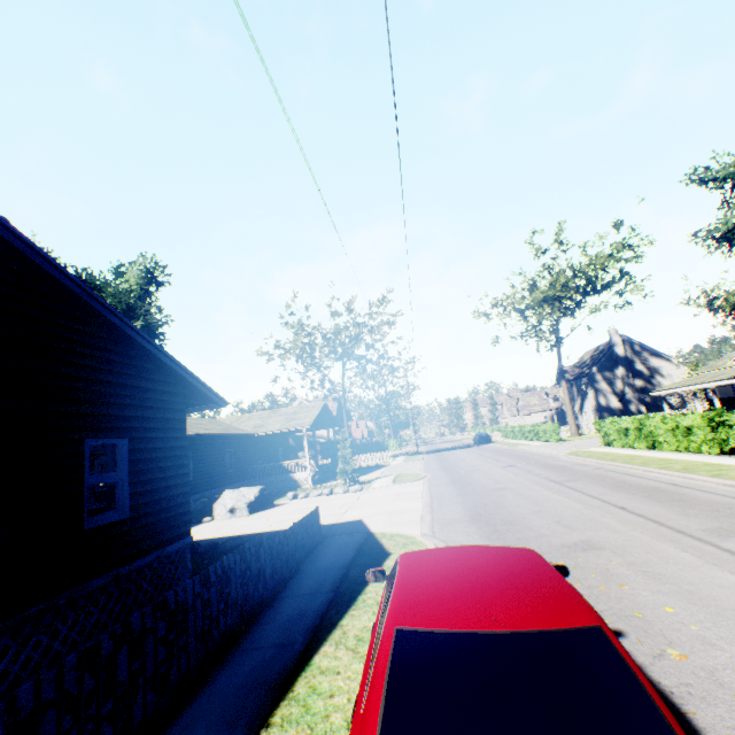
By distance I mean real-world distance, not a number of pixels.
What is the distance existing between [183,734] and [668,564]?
24.8 feet

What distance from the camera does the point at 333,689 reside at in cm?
419

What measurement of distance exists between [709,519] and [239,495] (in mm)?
18051

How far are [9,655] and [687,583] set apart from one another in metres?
9.95

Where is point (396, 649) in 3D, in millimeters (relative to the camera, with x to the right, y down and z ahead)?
(180, 1731, 2256)

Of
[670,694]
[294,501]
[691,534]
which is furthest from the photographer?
[294,501]

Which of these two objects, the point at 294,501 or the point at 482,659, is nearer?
the point at 482,659

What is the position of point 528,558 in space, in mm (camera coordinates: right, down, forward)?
(1413, 1675, 3219)

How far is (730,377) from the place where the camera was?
2606 cm

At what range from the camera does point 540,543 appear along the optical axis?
8.25 m

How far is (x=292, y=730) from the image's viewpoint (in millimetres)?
3662

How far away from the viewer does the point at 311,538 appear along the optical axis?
10219 mm

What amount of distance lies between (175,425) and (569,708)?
9.63 m

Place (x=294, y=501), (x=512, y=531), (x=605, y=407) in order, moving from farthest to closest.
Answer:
(x=605, y=407) → (x=294, y=501) → (x=512, y=531)

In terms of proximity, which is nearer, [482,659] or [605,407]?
[482,659]

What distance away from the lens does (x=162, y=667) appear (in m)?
4.29

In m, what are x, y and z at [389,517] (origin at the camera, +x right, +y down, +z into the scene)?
(0.79, 5.26, 12.89)

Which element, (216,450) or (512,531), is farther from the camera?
(216,450)

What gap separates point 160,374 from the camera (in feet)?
30.1

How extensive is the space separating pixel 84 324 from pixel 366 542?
835 cm

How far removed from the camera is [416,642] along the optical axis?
2.26 meters

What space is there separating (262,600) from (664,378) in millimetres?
54935

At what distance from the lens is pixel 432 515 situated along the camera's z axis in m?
12.5
